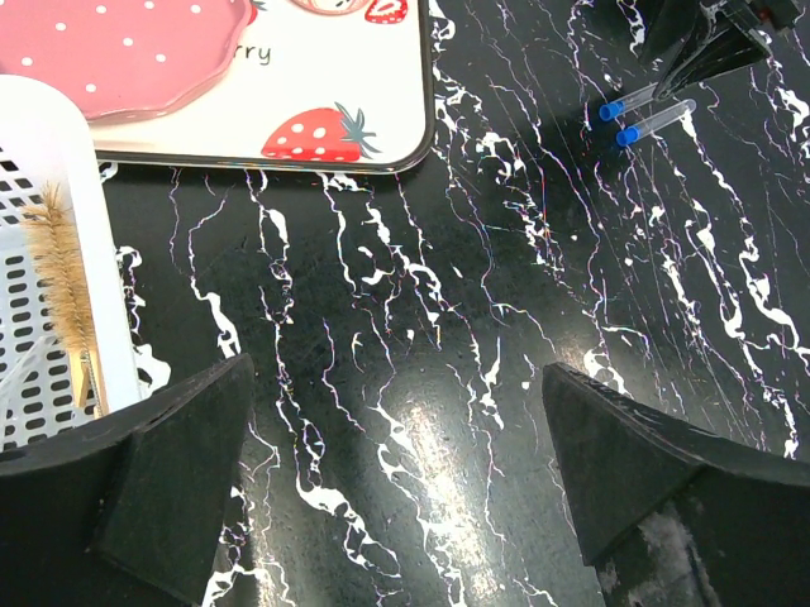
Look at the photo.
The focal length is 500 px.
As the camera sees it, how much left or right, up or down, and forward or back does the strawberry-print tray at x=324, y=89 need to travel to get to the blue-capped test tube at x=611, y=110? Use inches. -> 9.3 in to the right, 0.1 in down and 1.4 in forward.
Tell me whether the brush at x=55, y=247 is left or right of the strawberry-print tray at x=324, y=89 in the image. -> Left.
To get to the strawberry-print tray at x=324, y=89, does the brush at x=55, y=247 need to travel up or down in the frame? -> Up.
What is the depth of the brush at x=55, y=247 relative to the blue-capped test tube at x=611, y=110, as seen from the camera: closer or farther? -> Closer.
